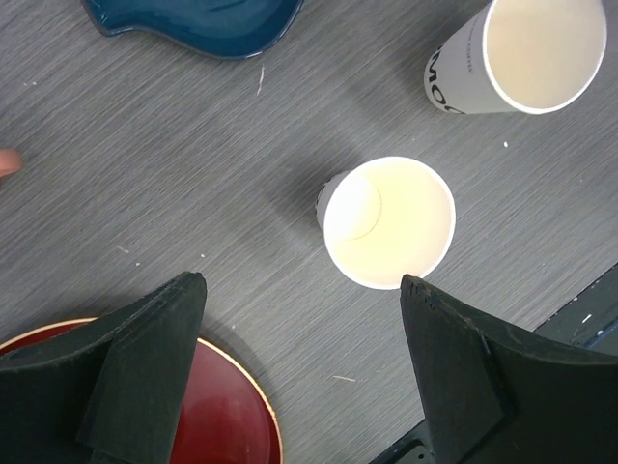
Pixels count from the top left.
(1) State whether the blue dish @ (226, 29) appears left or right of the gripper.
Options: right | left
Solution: left
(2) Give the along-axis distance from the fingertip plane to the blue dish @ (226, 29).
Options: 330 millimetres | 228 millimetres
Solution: 228 millimetres
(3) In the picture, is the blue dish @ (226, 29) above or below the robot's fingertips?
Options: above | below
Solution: above
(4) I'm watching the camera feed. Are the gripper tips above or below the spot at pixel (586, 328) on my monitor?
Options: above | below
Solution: above
